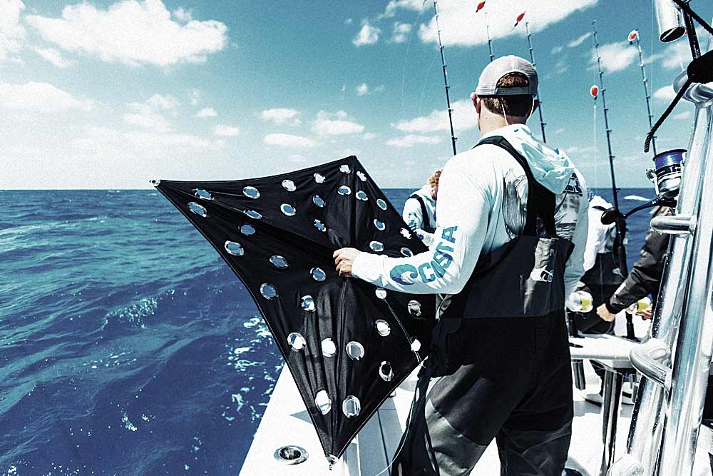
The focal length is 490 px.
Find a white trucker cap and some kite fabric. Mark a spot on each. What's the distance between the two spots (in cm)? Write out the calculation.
White trucker cap: pixel (506, 69), depth ≈ 152.0 cm
Kite fabric: pixel (309, 289), depth ≈ 166.1 cm
Offset in the image plane ≈ 92.9 cm
Depth offset = 166.1 - 152.0 = 14.1 cm
Straight-line distance = sqrt(offset in the image plane^2 + depth offset^2) = sqrt(92.9^2 + 14.1^2) = 94.0 cm
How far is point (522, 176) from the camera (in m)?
1.426
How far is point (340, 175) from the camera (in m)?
2.021
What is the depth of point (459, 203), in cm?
137.1
